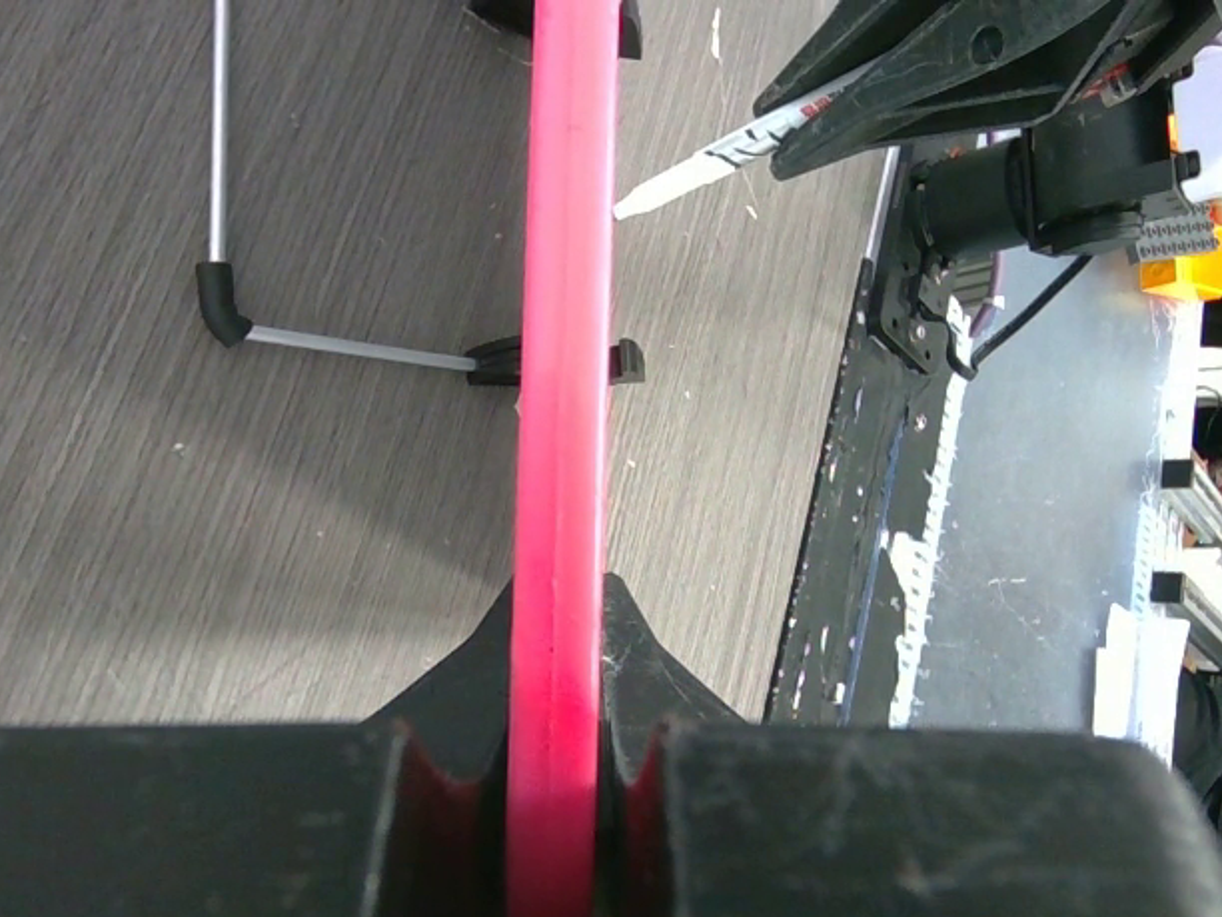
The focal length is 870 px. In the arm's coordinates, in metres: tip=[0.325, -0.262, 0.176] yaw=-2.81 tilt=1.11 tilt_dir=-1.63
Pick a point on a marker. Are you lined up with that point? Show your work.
Marker: at (747, 144)
Spot straight below the gripper: (258, 580)
Gap right in the image: about 0.100 m
Gap up in the image: about 0.128 m
Image right, in the arm's axes = (cos(yaw), sin(yaw)) = (cos(-2.81), sin(-2.81)) = (-0.946, -0.326)
Image up, in the arm's axes = (-sin(yaw), cos(yaw)) = (0.326, -0.946)
Move = gap right * image right + gap up * image up = 0.100 * (-0.946, -0.326) + 0.128 * (0.326, -0.946) = (-0.053, -0.154) m
Goal = tip + move = (0.325, -0.262) + (-0.053, -0.154) = (0.272, -0.416) m
Length of the move = sqrt((-0.053)^2 + (-0.154)^2) = 0.163 m
Lined up (within 0.02 m)? 0.163 >= 0.02, so no
